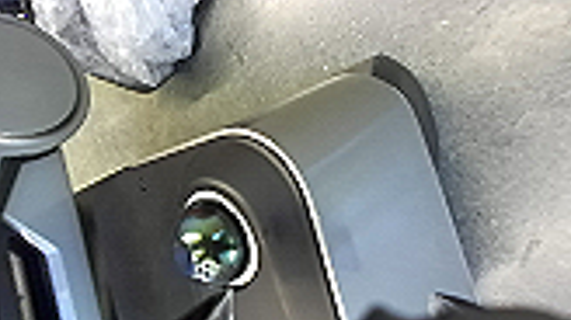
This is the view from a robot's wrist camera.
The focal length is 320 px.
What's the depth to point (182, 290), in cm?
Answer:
20.1cm
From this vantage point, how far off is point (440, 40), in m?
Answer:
0.327m
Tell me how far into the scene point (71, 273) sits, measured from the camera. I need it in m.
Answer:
0.254m
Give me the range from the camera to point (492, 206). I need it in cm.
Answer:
33.4cm
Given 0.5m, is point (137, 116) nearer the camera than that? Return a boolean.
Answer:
False
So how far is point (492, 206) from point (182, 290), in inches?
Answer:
12.6in
